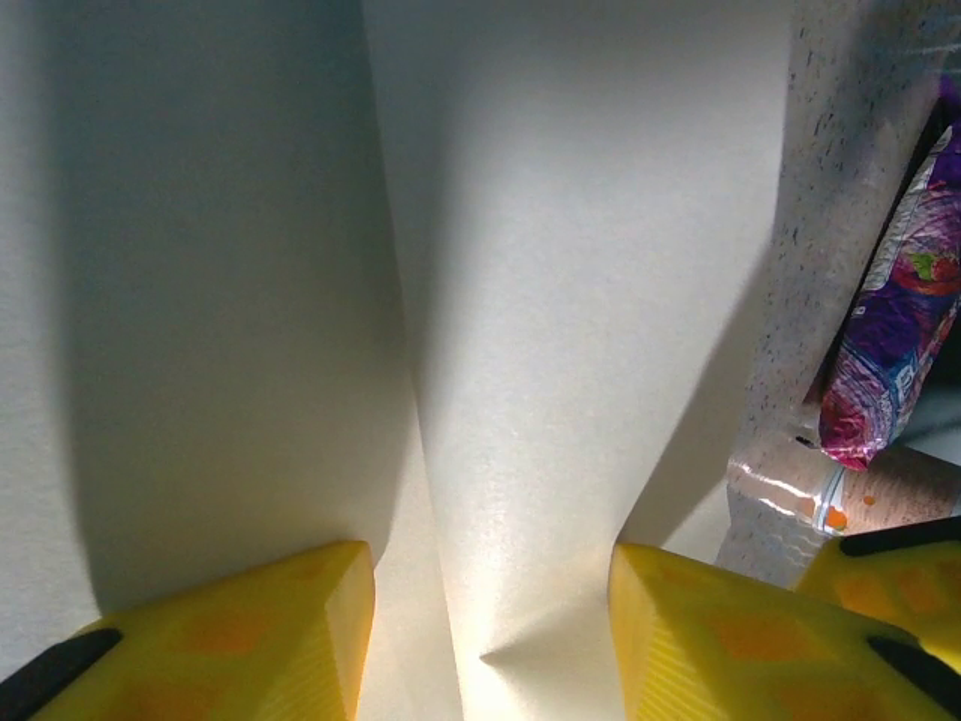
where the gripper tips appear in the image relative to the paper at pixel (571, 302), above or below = below
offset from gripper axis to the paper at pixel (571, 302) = right by 0.5 inches; up by 1.5 inches
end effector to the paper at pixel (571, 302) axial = 0.7 inches
